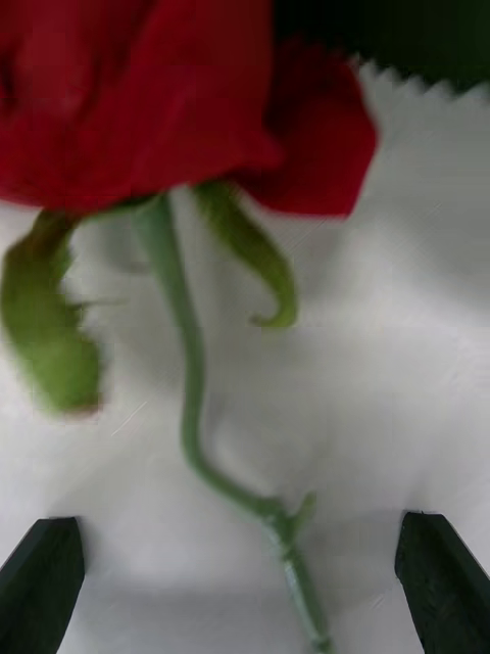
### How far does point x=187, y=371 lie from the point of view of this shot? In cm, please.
about 8.6 centimeters

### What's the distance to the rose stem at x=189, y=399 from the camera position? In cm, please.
about 8.7 centimeters

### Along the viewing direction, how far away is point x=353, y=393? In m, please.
about 0.087 meters

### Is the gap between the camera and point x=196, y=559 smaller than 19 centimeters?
yes

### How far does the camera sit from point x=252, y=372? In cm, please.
about 8.6 centimeters

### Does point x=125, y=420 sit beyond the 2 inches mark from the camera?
yes

